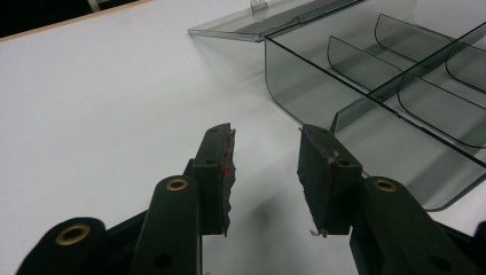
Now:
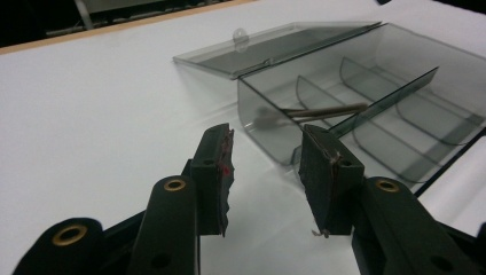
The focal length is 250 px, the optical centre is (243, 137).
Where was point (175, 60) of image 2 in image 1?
[191, 32]
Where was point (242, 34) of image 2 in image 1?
[260, 2]
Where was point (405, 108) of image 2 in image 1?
[455, 67]
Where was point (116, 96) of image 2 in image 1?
[131, 73]
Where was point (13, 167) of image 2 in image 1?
[33, 149]
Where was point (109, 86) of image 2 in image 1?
[124, 63]
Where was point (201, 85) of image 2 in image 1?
[220, 56]
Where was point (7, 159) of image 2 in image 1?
[26, 142]
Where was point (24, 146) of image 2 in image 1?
[42, 127]
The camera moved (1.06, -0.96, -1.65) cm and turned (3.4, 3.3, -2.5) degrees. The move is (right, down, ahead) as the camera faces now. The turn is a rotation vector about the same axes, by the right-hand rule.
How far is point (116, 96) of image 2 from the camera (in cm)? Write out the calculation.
In image 1: (131, 73)
Lens distortion: small
Corrected for the turn = (131, 73) rotated by (-3.4, -3.3, 2.5) degrees = (118, 82)
Shift in y = 82 − 96 = -14 px
Pixels from centre = 82 − 137 = -55 px
Depth = (focal length × move down − pixels from centre × move ahead) ÷ shift = (250 × (-0.96) − (-55) × (-1.65)) ÷ (-14) = (-240 − 90.75) ÷ (-14) = -330.75 ÷ (-14) = 23.6 cm
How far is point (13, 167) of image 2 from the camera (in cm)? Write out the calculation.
In image 1: (33, 149)
Lens distortion: small
Corrected for the turn = (33, 149) rotated by (-3.4, -3.3, 2.5) degrees = (6, 155)
Shift in y = 155 − 167 = -12 px
Pixels from centre = 155 − 137 = 18 px
Depth = (focal length × move down − pixels from centre × move ahead) ÷ shift = (250 × (-0.96) − 18 × (-1.65)) ÷ (-12) = (-240 − (-29.7)) ÷ (-12) = -210.3 ÷ (-12) = 17.5 cm
